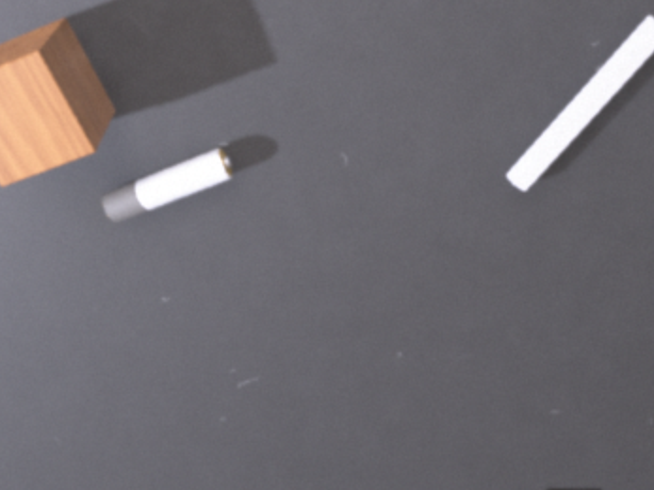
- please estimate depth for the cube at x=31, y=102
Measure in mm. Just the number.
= 241
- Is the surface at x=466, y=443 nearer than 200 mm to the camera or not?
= No.
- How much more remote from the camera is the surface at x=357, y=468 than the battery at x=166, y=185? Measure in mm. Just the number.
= 83
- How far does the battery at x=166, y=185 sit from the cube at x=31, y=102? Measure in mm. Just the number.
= 54
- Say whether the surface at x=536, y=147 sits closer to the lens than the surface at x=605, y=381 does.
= Yes.
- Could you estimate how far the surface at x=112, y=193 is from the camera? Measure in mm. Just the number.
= 285
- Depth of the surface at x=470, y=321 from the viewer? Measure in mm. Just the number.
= 323
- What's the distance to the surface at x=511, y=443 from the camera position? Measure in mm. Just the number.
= 357
